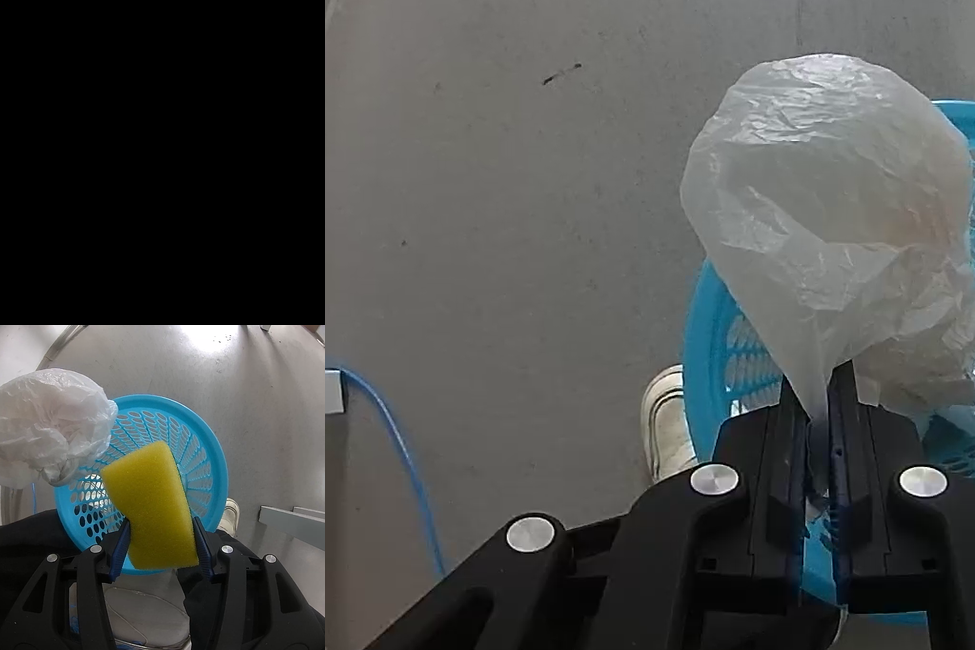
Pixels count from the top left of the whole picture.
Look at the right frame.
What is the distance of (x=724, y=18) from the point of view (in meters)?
0.537

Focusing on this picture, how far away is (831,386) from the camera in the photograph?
107 millimetres

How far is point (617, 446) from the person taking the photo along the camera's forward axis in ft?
1.796

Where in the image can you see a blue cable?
[417,483]

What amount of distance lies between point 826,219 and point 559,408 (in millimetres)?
481

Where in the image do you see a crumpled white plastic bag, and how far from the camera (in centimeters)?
(837, 227), 11.4 centimeters

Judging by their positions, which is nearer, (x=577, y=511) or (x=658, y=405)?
(x=658, y=405)

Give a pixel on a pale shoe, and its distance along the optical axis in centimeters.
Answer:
(666, 418), 48.8 centimeters

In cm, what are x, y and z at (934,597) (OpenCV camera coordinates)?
(3.5, 3.9, 6.7)

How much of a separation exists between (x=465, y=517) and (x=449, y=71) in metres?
0.497

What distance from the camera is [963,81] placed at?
1.524ft

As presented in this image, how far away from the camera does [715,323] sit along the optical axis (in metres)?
0.285

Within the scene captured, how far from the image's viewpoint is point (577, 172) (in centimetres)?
57.2

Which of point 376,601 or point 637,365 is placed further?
point 376,601

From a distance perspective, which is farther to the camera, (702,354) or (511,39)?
(511,39)

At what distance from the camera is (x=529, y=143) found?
1.941 ft

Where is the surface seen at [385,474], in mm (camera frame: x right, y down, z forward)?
(-321, 181, 632)

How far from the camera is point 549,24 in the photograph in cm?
59.7

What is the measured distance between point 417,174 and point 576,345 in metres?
0.284
